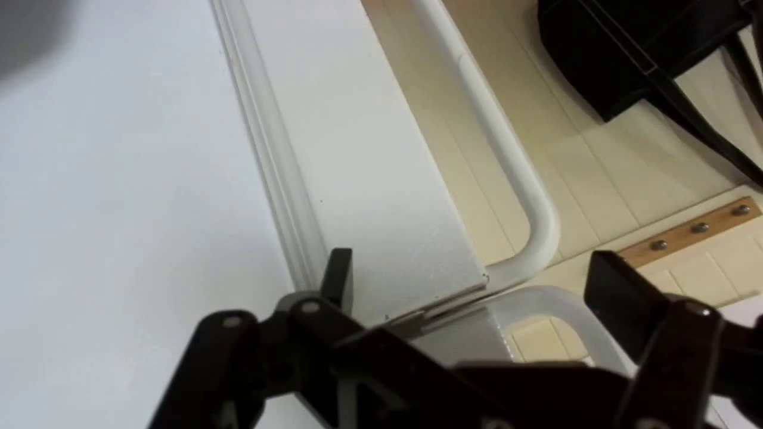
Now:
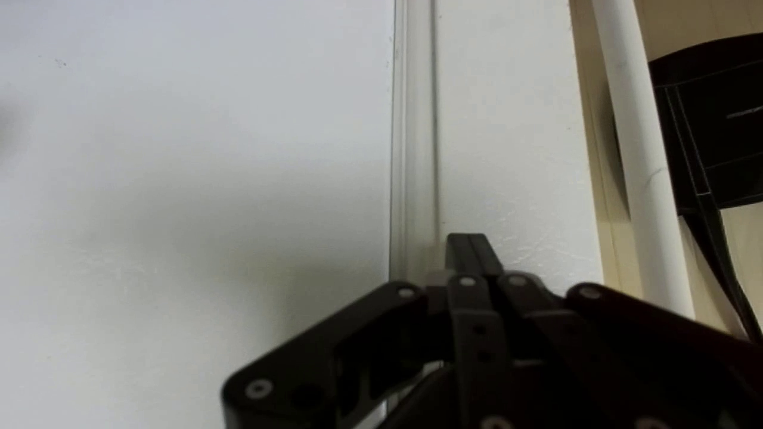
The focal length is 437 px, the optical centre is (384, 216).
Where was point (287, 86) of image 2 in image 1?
[163, 123]
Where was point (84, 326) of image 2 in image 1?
[75, 360]
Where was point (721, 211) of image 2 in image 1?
[675, 80]
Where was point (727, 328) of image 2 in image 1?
[730, 181]
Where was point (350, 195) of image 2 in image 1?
[232, 180]
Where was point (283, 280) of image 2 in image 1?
[203, 264]
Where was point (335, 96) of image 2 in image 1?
[199, 114]
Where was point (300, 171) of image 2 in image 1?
[191, 180]
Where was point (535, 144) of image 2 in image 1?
[350, 80]
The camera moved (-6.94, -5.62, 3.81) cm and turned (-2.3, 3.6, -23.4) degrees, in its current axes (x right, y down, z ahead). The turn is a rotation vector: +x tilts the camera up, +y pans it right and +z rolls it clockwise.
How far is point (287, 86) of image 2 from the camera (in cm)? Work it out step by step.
Match in image 1: (163, 123)
Lens distortion: small
Without the rotation = (163, 123) rotated by (2.3, -3.6, 23.4) degrees = (187, 12)
Parallax in x = 187 − 287 = -100 px
Pixels from centre = 187 − 384 = -197 px
Depth = (focal length × move right − pixels from centre × move ahead) / parallax = (437 × (-6.94) − (-197) × 3.81) / (-100) = (-3032.78 − (-750.57)) / (-100) = -2282.21 / (-100) = 22.8 cm
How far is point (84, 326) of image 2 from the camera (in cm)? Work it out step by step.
Match in image 1: (75, 360)
Lens distortion: small
Without the rotation = (75, 360) rotated by (2.3, -3.6, 23.4) degrees = (4, 203)
Parallax in y = 203 − 326 = -123 px
Pixels from centre = 203 − 216 = -13 px
Depth = (focal length × move down − pixels from centre × move ahead) / parallax = (437 × (-5.62) − (-13) × 3.81) / (-123) = (-2455.94 − (-49.53)) / (-123) = -2406.41 / (-123) = 19.6 cm
